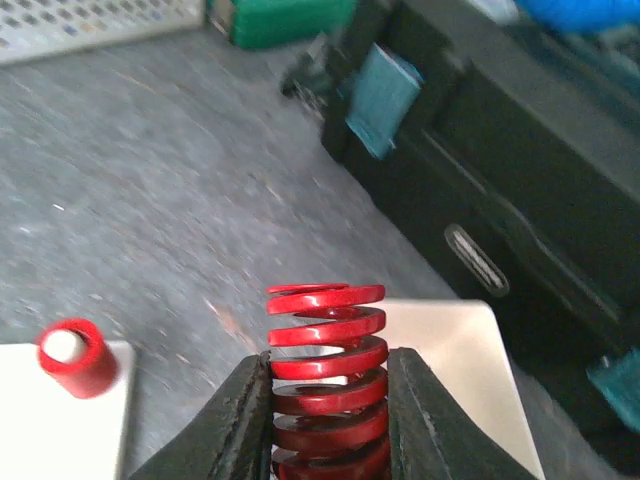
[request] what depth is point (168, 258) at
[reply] 11.8 inches
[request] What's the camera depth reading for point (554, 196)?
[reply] 8.9 inches
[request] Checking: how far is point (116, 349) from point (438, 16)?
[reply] 11.6 inches
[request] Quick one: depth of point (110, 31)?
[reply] 15.9 inches
